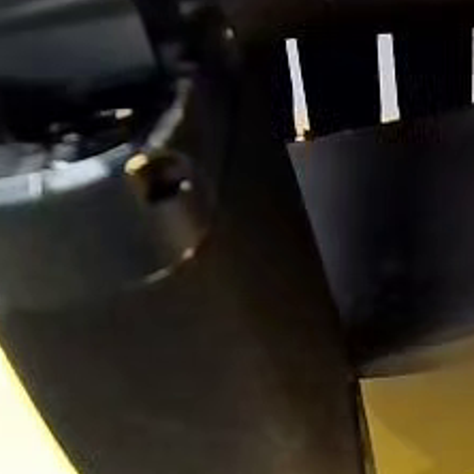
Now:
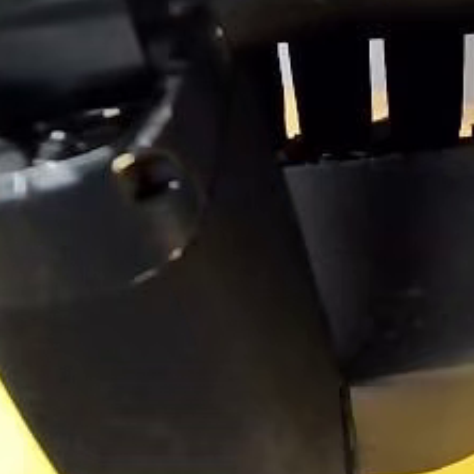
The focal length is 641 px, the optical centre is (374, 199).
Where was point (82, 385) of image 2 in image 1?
on the gripper
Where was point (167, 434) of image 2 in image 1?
on the gripper
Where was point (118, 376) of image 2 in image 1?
on the gripper
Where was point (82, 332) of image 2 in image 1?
on the gripper
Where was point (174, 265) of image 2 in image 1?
on the gripper
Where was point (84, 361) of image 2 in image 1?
on the gripper
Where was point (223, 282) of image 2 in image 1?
on the gripper
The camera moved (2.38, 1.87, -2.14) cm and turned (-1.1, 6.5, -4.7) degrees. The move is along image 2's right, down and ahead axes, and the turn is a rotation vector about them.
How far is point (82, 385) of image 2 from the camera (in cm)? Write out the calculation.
In image 1: it moves with the camera, so can't triangulate
Depth: about 5.6 cm
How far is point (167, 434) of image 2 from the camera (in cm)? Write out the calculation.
In image 1: it moves with the camera, so can't triangulate
Depth: about 6.0 cm
